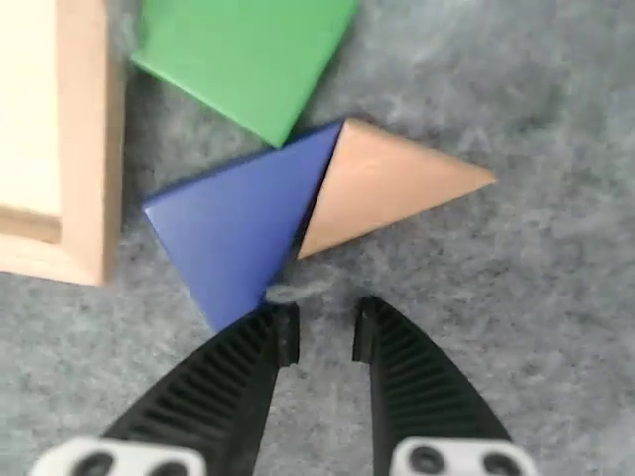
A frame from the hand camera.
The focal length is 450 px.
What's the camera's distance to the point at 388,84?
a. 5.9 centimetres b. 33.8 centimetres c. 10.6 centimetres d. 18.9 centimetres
c
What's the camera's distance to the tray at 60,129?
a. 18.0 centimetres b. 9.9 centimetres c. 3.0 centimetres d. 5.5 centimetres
b
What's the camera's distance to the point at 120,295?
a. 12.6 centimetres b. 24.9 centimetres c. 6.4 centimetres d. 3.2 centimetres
a
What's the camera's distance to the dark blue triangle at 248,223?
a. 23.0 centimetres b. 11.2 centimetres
b
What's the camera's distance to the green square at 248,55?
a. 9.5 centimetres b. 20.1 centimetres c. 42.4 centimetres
a
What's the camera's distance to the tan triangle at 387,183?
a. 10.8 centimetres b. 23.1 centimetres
a
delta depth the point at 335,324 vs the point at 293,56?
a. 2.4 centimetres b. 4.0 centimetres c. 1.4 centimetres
b
